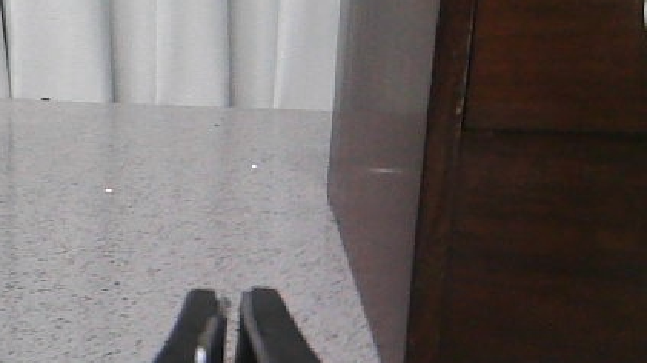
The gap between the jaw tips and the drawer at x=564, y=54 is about 7.6 in.
